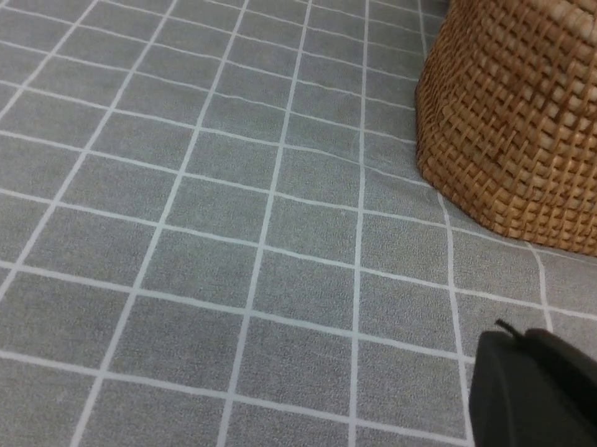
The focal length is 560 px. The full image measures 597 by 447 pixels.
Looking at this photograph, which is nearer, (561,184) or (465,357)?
(465,357)

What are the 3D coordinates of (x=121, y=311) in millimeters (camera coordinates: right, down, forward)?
(-72, 36, 228)

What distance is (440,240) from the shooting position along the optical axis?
297mm

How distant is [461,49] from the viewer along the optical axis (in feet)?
1.01

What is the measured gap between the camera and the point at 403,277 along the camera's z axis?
275 millimetres

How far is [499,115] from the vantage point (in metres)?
0.28

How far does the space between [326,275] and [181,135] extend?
0.382 ft

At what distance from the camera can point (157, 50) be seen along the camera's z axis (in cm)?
36.5

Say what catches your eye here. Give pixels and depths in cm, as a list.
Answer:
- open basket [566, 124]: 26.3 cm

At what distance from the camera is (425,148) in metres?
0.33

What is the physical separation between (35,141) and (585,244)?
29.6cm

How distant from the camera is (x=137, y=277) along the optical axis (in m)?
0.24

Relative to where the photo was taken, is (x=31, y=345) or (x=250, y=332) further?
(x=250, y=332)

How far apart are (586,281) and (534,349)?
0.22 metres

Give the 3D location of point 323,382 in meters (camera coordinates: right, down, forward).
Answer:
(0.010, 0.064, 0.226)

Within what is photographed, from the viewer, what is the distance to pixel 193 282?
0.24 metres

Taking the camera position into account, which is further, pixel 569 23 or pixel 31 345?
pixel 569 23

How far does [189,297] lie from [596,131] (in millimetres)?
200
